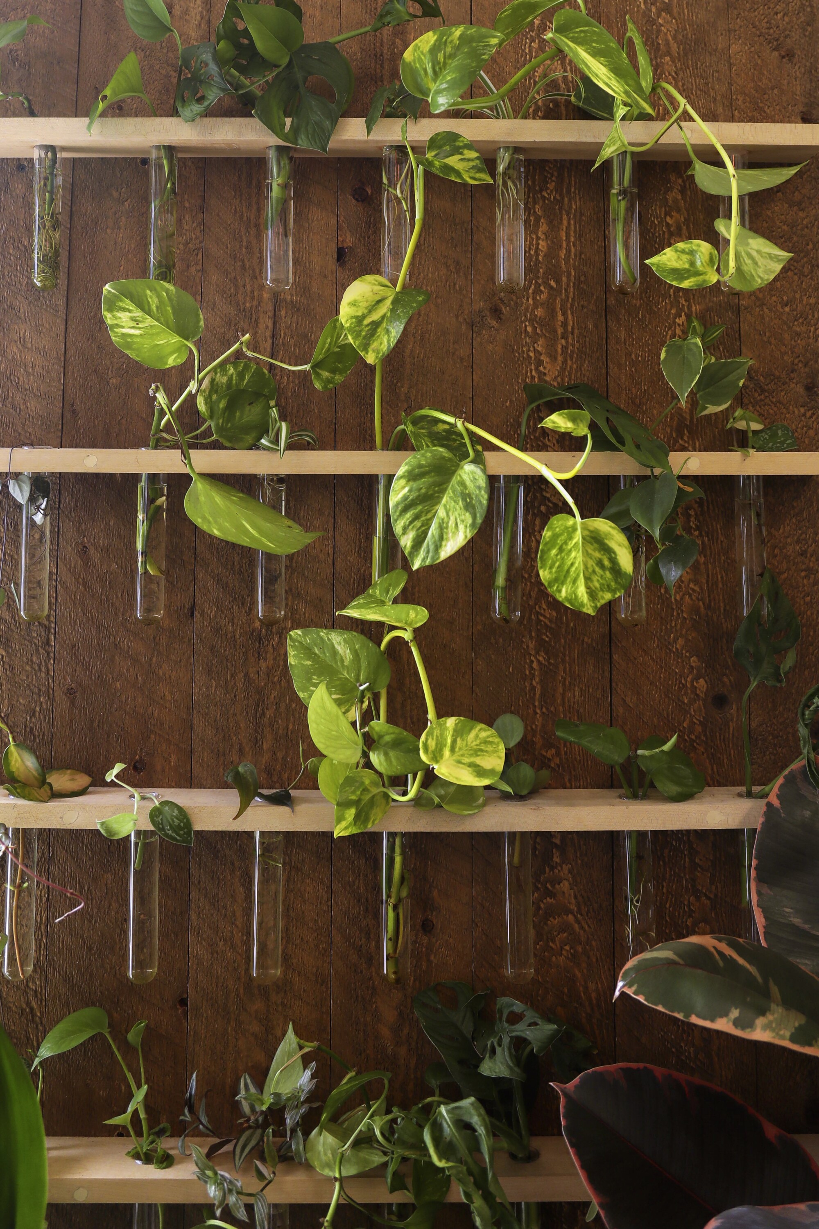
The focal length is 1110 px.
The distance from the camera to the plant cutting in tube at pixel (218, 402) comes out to 105 centimetres.
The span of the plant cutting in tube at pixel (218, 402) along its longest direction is 27 centimetres.
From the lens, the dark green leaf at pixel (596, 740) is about 112 centimetres away.
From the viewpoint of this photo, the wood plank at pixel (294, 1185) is 109 centimetres away.
